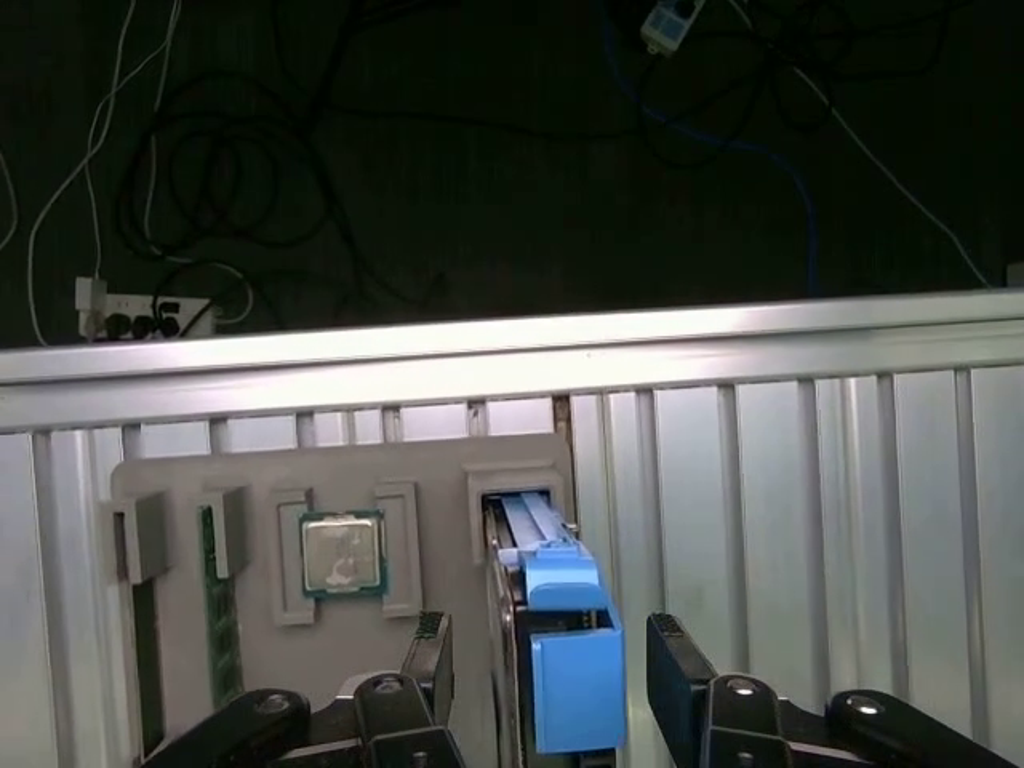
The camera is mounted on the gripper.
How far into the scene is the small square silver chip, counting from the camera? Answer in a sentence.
It's 10.8 inches away.

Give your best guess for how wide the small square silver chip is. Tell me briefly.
Approximately 1.4 inches.

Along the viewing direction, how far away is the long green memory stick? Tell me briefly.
About 10.5 inches from the camera.

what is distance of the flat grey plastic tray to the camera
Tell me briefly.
Looks like 11.1 inches.

